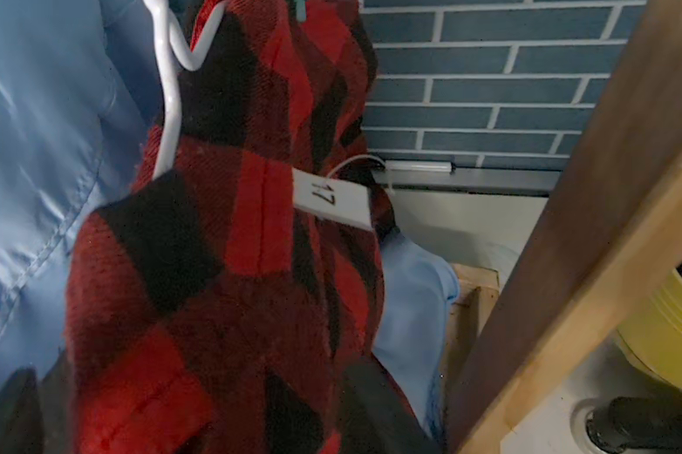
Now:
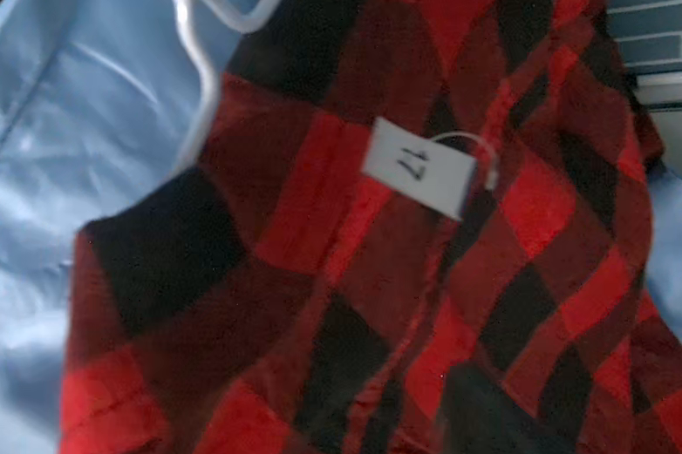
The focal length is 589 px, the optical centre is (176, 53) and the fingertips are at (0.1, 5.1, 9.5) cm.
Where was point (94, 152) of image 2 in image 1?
out of view
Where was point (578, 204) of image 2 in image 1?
[346, 257]
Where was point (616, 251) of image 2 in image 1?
[368, 296]
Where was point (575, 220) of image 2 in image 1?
[347, 268]
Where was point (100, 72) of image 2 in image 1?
out of view
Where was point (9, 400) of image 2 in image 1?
out of view
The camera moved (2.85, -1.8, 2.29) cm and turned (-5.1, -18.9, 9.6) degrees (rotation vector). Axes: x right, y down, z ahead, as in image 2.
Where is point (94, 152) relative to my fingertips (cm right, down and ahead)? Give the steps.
Same point in image 1: out of view, so can't triangulate
Estimated depth: about 23.3 cm
Right of the camera: about -3.3 cm
Down from the camera: about 3.7 cm
From the fingertips = (right, down, depth) - fingertips = (-3.3, 3.7, 23.3) - (0.1, 5.1, 9.5) = (-3.4, -1.4, 13.8) cm
Would the fingertips close on that exact spot? no
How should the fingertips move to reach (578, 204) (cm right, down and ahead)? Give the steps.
Same point in image 1: (346, 257)
Lens distortion: small, but non-square pixels can throw off triangulation
Estimated depth: about 24.7 cm
Right of the camera: about 16.9 cm
Down from the camera: about 5.9 cm
From the fingertips = (right, down, depth) - fingertips = (16.9, 5.9, 24.7) - (0.1, 5.1, 9.5) = (16.8, 0.8, 15.2) cm
Would the fingertips close on that exact spot? no
